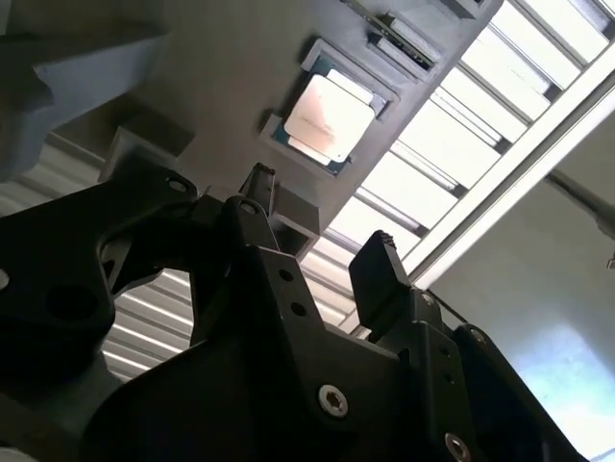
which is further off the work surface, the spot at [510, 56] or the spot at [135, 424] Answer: The spot at [135, 424]
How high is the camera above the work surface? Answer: 0.232 metres
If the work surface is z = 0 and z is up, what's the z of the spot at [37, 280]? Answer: 0.184 metres
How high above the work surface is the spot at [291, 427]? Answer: 0.200 metres
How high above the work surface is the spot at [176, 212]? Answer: 0.148 metres
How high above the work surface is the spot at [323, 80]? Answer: 0.016 metres
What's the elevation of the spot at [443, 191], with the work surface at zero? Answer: 0.000 metres
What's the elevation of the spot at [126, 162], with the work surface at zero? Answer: 0.036 metres
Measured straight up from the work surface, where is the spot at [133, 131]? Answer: 0.036 metres
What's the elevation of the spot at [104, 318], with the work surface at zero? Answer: 0.188 metres
